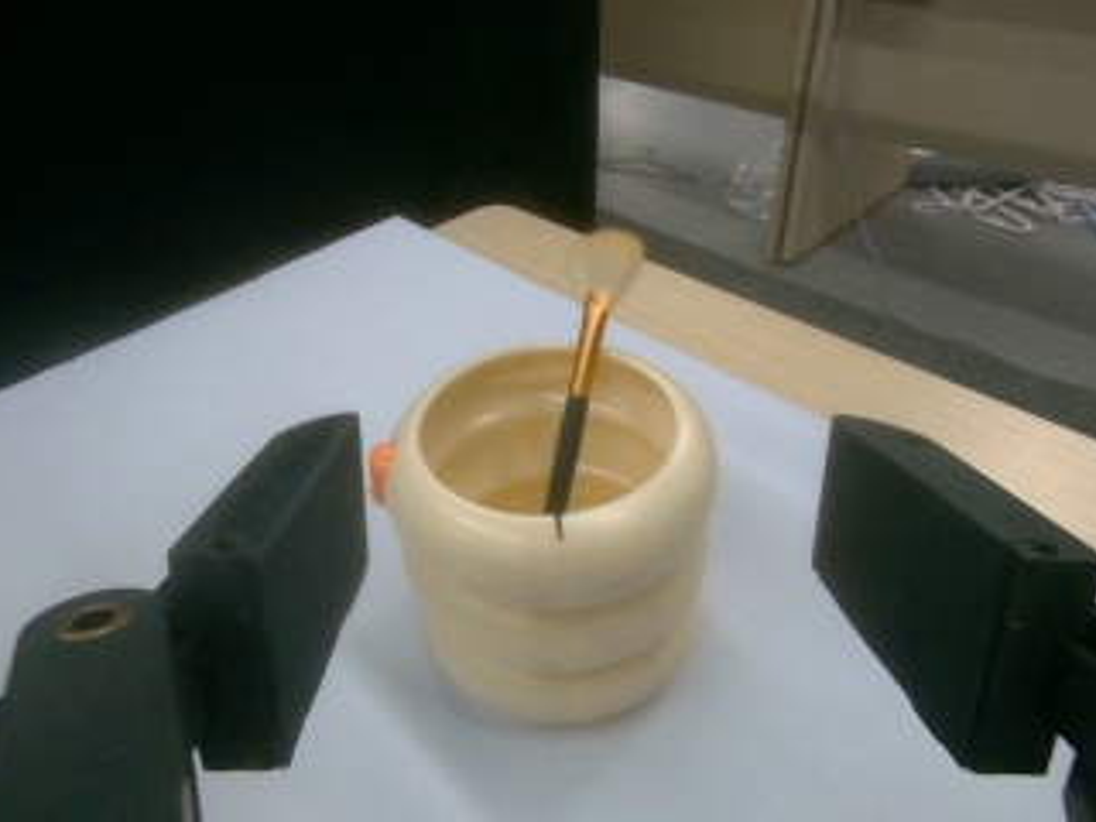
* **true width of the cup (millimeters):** 88
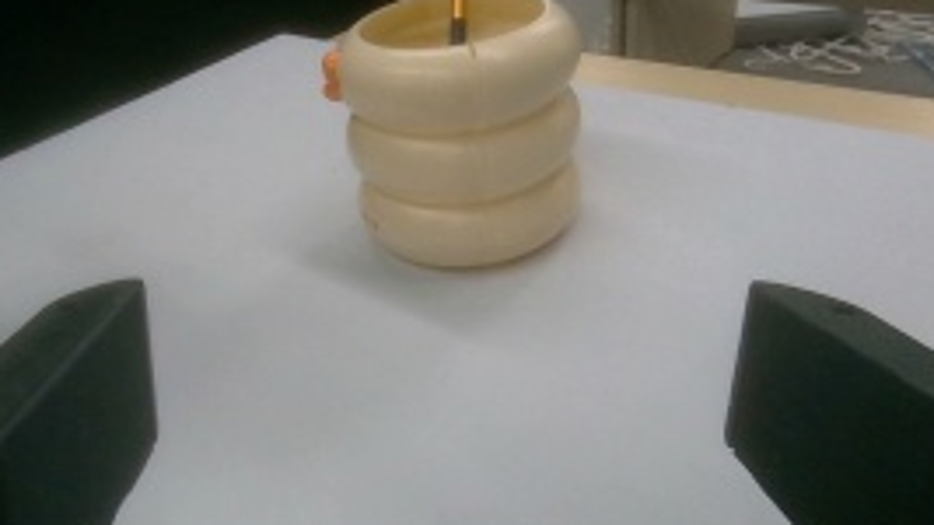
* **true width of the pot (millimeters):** 98
